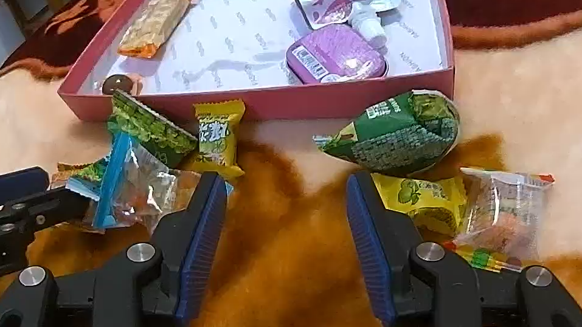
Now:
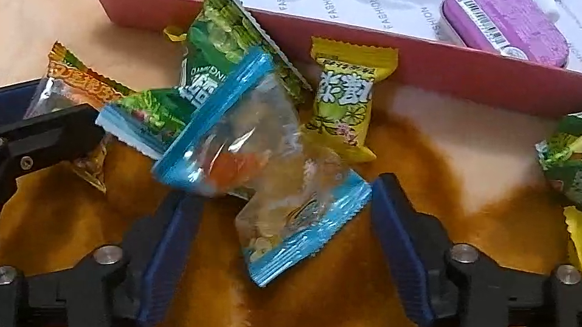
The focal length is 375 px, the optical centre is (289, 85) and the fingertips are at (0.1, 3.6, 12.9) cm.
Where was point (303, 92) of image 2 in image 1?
[191, 142]
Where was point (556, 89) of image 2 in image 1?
[363, 94]
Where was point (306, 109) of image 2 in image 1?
[196, 150]
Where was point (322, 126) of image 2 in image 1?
[203, 158]
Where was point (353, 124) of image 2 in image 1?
[220, 152]
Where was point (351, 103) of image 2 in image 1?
[216, 140]
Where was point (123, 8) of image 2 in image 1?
[87, 109]
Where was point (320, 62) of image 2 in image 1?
[198, 119]
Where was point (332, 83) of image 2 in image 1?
[204, 130]
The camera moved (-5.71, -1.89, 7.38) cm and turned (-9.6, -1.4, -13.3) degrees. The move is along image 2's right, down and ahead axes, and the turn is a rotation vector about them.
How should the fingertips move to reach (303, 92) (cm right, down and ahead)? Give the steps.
Same point in image 1: (191, 142)
Lens distortion: small
With the camera's turn undone = (191, 142) rotated by (9.6, 1.4, 13.3) degrees = (198, 56)
Disparity in x = 198 − 303 = -105 px
Pixels from centre = 198 − 289 = -91 px
Depth = (focal length × move right − pixels from centre × move ahead) ÷ disparity = (375 × (-5.71) − (-91) × 7.38) ÷ (-105) = (-2141.25 − (-671.58)) ÷ (-105) = -1469.67 ÷ (-105) = 14.0 cm
Right of the camera = (x − centre x) × depth ÷ focal length = (303 − 289) × 14.0 ÷ 375 = 0.5 cm
Down from the camera = (y − centre y) × depth ÷ focal length = (92 − 85) × 14.0 ÷ 375 = 0.3 cm
From the fingertips = (right, down, depth) − fingertips = (0.5, 0.3, 14.0) − (0.1, 3.6, 12.9) = (0.4, -3.3, 1.1) cm
Would the fingertips close on that exact spot? no
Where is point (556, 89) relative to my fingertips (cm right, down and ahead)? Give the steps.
Same point in image 1: (363, 94)
Lens distortion: too large to triangulate
Depth ≈ 11.3 cm
Right of the camera ≈ 9.9 cm
Down from the camera ≈ 0.2 cm
From the fingertips = (right, down, depth) − fingertips = (9.9, 0.2, 11.3) − (0.1, 3.6, 12.9) = (9.8, -3.4, -1.6) cm
Would the fingertips close on that exact spot? no
